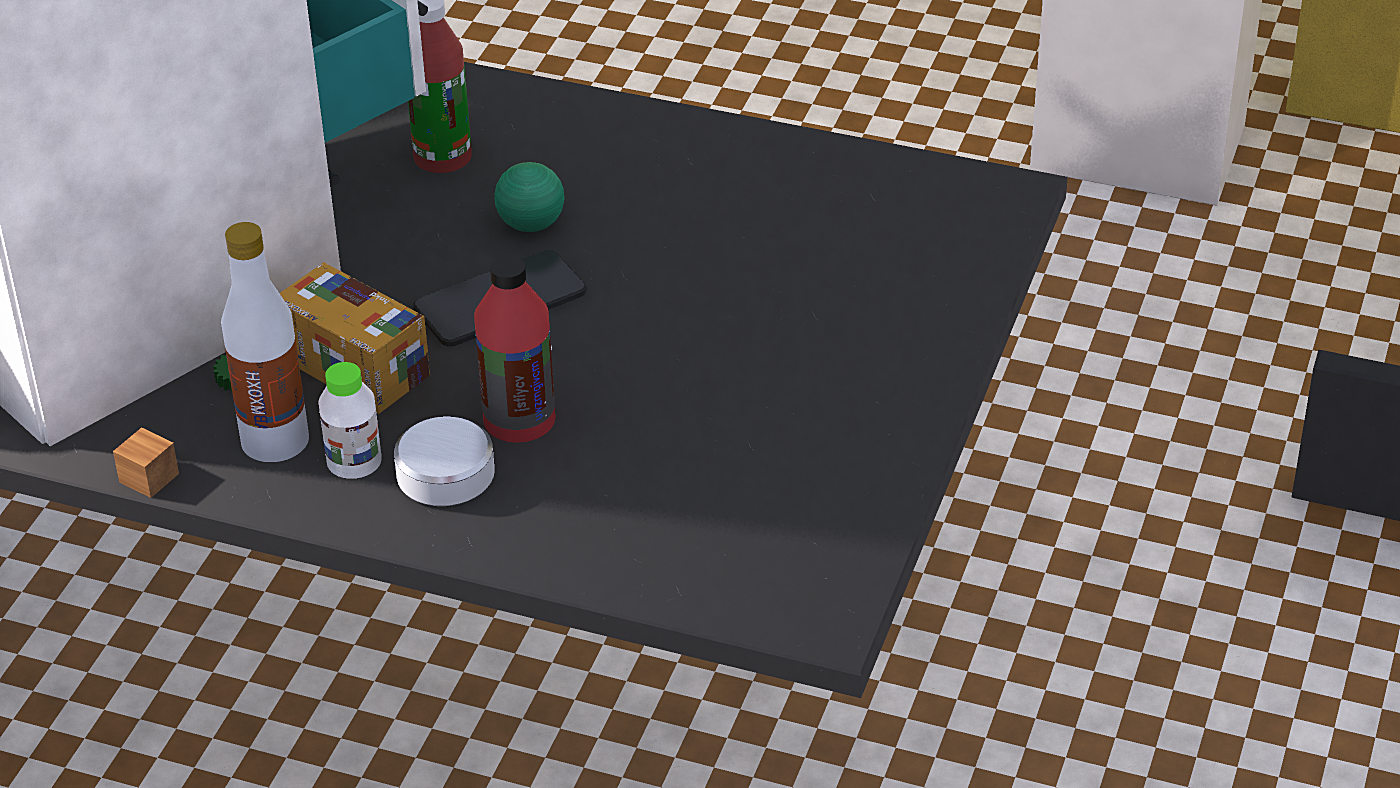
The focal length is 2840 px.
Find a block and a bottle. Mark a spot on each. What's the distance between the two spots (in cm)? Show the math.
Block: at (146, 462), depth ≈ 243.0 cm
Bottle: at (514, 355), depth ≈ 243.0 cm
Difference across the image ≈ 32.8 cm
Depth difference = 243.0 − 243.0 = 0.0 cm
Distance = √(difference across the image² + depth difference²) = √(32.8² + 0.0²) = 32.8 cm
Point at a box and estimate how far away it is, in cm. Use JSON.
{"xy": [357, 333], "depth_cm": 250.2}
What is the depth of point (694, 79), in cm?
421.4
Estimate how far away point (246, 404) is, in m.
2.44
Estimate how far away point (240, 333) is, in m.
2.39
